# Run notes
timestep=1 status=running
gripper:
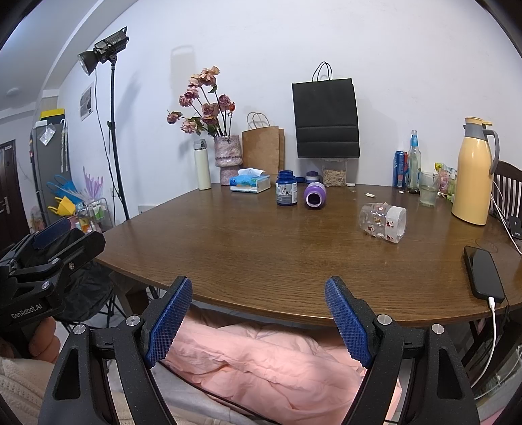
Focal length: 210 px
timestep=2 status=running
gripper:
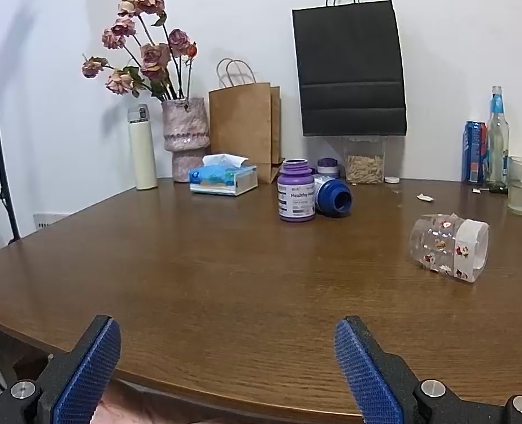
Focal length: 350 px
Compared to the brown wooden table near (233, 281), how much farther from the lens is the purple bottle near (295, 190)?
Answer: It's 170 millimeters farther away.
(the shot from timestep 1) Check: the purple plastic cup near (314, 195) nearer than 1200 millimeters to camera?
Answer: yes
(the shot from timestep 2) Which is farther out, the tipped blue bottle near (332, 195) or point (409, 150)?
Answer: Point (409, 150) is the farther one.
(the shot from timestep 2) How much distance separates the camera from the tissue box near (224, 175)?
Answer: Around 762 millimeters.
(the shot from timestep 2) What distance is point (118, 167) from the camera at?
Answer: Somewhere near 1140 millimeters.
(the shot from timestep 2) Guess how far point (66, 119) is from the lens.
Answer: That's 1147 millimeters.
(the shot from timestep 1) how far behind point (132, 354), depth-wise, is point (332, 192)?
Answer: It's 668 millimeters deeper.
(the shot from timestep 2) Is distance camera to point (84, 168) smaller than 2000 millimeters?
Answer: yes
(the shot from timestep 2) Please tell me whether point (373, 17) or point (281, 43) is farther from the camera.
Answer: point (281, 43)
